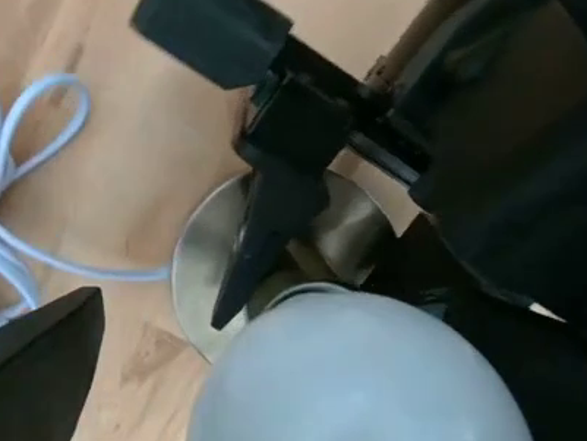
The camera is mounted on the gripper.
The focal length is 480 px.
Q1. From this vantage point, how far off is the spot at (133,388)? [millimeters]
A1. 205 millimeters, roughly.

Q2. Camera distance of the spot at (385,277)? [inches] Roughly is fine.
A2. 6 inches, roughly.

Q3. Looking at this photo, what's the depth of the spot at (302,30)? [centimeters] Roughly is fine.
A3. The camera is 20 centimeters from the spot at (302,30).

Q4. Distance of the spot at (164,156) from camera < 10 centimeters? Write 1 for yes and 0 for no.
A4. 0

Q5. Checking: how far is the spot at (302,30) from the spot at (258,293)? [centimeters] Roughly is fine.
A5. Close to 12 centimeters.

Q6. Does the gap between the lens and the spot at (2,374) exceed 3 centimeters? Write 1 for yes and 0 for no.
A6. 1

